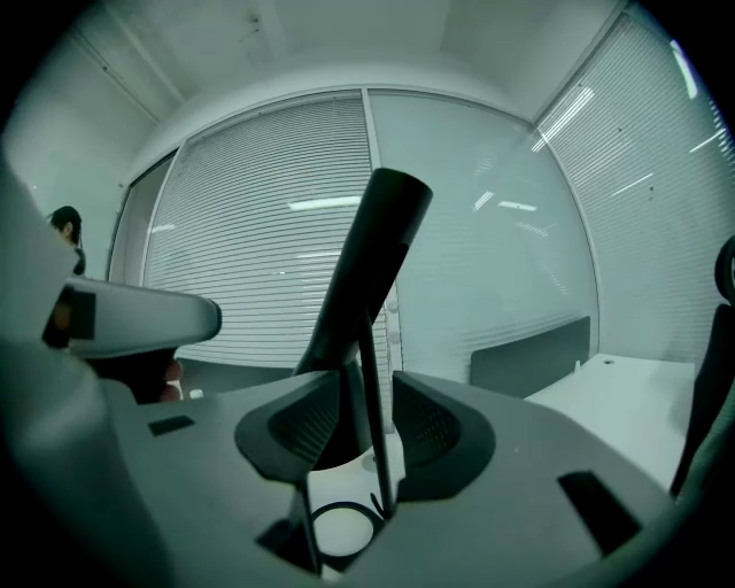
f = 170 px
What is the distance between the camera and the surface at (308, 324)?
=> 0.531 meters
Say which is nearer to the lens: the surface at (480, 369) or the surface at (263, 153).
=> The surface at (480, 369)
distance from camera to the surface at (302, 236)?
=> 0.564 meters
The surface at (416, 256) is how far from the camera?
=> 0.538 meters
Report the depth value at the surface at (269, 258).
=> 0.552 meters
